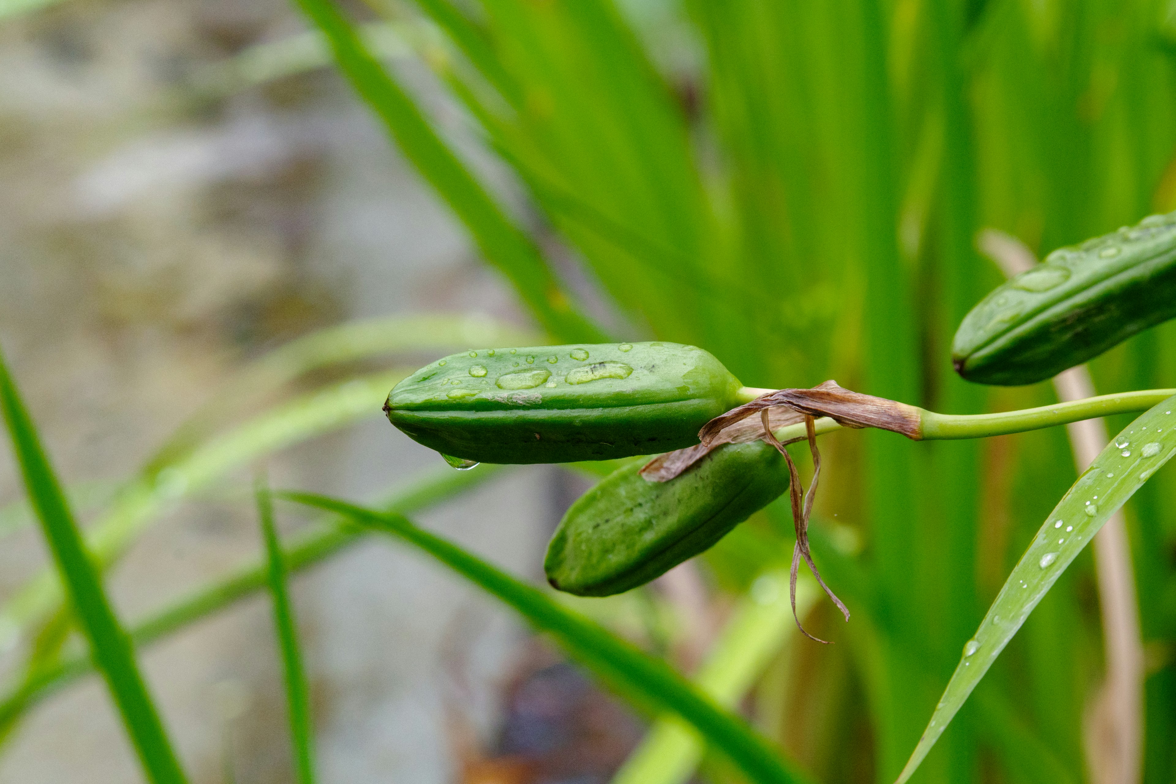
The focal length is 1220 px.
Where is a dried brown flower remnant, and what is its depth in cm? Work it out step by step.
Location: (785, 416)
Endpoints: (648, 480), (918, 409)
Size in the image = √((918 - 648)² + (480 - 409)²) = 279 px
Real size ≈ 4.0 cm
Depth = focal length · real size / size in the image = 1220 · 4.0 / 279 = 17.5 cm
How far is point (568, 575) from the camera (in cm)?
18.8
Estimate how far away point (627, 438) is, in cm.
16.7
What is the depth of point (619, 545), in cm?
18.5
